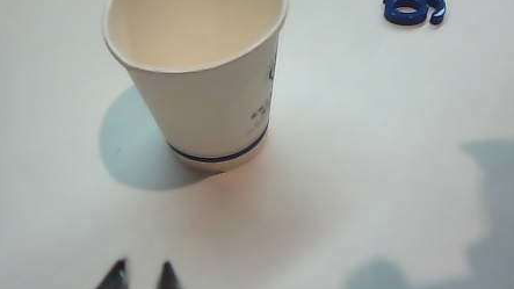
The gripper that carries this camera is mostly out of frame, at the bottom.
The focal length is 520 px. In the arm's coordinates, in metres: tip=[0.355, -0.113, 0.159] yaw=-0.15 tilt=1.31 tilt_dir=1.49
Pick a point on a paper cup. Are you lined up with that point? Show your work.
Paper cup: at (192, 24)
Where the gripper would land if lowered straight down: below the image
Offset right in the image ~ -0.008 m
Offset up in the image ~ 0.151 m
Image right, in the arm's axes = (cos(yaw), sin(yaw)) = (cos(-0.15), sin(-0.15)) = (0.989, -0.149)
Image up, in the arm's axes = (-sin(yaw), cos(yaw)) = (0.149, 0.989)
Move = offset right * image right + offset up * image up = -0.008 * (0.989, -0.149) + 0.151 * (0.149, 0.989) = (0.015, 0.151) m
New position = tip + move = (0.355, -0.113) + (0.015, 0.151) = (0.370, 0.038) m
Length of the move = sqrt(0.015**2 + 0.151**2) = 0.152 m
Lined up (within 0.02 m)? 0.152 >= 0.02, so no
